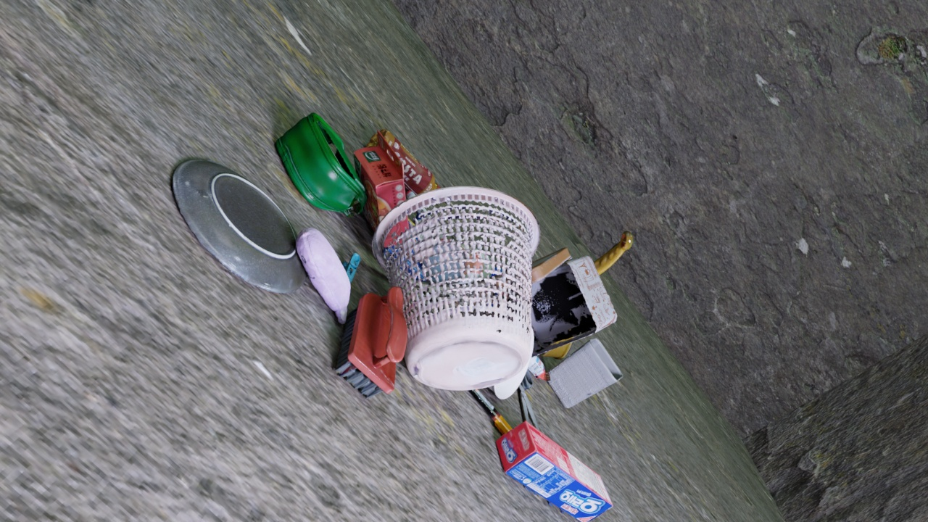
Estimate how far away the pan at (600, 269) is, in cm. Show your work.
Edge pixels: (626, 231), (550, 357)
Physical size across the line of sight ~ 27.3 cm
Size in pixels = sqrt((626 - 550)**2 + (357 - 231)**2) = 147 px
Focal length ~ 670 px
Distance from the camera = focal length * physical size / size in pixels = 670 * 27.3 / 147 = 124.4 cm
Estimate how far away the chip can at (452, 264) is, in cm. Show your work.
Edge pixels: (423, 267), (490, 261)
Physical size across the line of sight ~ 11.2 cm
Size in pixels = sqrt((490 - 423)**2 + (267 - 261)**2) = 67 px
Distance from the camera = focal length * physical size / size in pixels = 670 * 11.2 / 67 = 112.0 cm
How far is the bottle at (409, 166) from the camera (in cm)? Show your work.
Edge pixels: (377, 131), (425, 192)
Physical size across the line of sight ~ 14.7 cm
Size in pixels = sqrt((425 - 377)**2 + (192 - 131)**2) = 78 px
Distance from the camera = focal length * physical size / size in pixels = 670 * 14.7 / 78 = 126.3 cm
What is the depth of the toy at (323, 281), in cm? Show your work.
Edge pixels: (301, 231), (345, 320)
Physical size across the line of sight ~ 11.2 cm
Size in pixels = sqrt((345 - 301)**2 + (320 - 231)**2) = 99 px
Distance from the camera = focal length * physical size / size in pixels = 670 * 11.2 / 99 = 75.8 cm
